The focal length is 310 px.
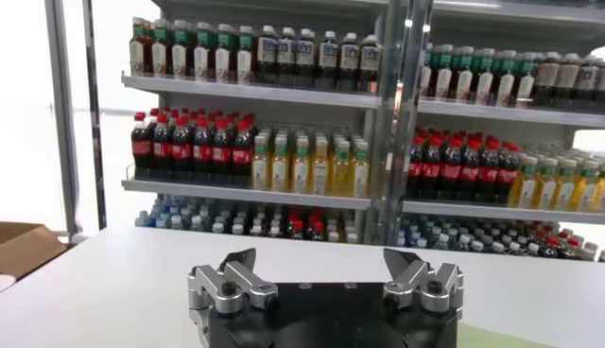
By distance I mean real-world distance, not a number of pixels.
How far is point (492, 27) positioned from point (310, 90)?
775 millimetres

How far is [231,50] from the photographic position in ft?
3.468

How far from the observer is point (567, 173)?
3.685 feet

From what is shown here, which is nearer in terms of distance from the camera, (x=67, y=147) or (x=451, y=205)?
(x=451, y=205)

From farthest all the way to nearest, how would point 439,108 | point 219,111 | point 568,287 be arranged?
point 219,111 → point 439,108 → point 568,287

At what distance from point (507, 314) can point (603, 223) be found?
109.9 centimetres

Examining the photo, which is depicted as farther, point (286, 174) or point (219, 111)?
point (219, 111)

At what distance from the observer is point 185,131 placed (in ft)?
3.549

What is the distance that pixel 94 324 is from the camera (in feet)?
1.152

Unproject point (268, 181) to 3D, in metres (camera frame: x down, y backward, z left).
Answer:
(0.007, -1.128, 0.121)

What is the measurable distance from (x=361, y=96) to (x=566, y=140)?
3.641ft

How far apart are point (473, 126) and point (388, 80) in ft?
2.039

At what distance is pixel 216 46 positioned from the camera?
106.2 cm

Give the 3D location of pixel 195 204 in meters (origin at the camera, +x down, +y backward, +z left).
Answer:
(0.106, -1.289, 0.444)

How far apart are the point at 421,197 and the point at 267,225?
0.591 meters

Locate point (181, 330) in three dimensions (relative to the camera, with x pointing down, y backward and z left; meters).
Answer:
(0.173, -0.354, 0.139)

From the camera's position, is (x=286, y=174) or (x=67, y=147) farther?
(x=67, y=147)

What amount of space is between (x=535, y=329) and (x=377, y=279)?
0.208 m

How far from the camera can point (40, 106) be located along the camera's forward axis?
1707mm

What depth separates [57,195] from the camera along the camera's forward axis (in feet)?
5.989

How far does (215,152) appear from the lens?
3.588ft

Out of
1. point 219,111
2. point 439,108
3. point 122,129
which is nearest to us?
point 439,108

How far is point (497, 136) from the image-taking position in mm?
1423
